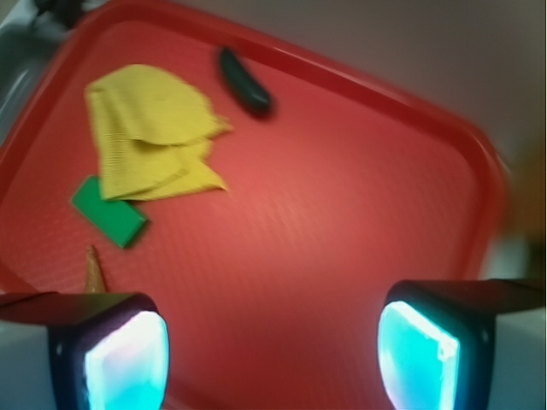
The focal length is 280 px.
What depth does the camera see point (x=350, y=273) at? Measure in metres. I'd say 0.217 m.
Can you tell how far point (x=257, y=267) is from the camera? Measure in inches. Looks like 8.7 in.
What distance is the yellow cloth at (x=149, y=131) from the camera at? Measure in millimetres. Somewhere near 232 mm.
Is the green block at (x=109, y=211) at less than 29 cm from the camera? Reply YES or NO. YES
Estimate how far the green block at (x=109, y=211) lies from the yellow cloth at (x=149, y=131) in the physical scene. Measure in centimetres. 7.3 cm or so.
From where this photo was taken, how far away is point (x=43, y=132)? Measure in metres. Around 0.250 m.
